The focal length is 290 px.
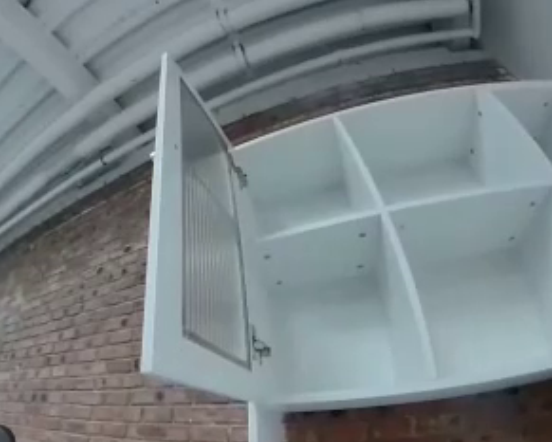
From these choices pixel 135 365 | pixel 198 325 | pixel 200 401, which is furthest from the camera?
pixel 135 365

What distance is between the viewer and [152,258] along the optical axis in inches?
10.29

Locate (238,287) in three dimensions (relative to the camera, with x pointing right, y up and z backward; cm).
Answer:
(-5.9, -10.8, -47.5)

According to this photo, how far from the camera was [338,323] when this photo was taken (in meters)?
0.72

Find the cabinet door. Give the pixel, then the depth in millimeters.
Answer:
(198, 222), 398 millimeters

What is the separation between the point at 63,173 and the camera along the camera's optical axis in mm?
1376

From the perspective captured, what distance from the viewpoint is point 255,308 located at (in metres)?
0.54

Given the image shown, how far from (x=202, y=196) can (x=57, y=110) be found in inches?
65.38

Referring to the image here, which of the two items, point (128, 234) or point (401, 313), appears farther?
point (128, 234)

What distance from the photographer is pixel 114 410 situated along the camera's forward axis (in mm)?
707

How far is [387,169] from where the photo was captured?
3.157ft

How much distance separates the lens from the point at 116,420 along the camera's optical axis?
685mm

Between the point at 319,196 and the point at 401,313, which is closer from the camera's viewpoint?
the point at 401,313

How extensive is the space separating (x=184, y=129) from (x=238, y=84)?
979 millimetres

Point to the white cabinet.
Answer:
(458, 251)

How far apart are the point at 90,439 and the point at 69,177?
140.9cm

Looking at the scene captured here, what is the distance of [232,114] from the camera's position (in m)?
1.49

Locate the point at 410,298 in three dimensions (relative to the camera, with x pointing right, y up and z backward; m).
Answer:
(0.223, -0.111, -0.480)

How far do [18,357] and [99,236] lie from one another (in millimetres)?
800
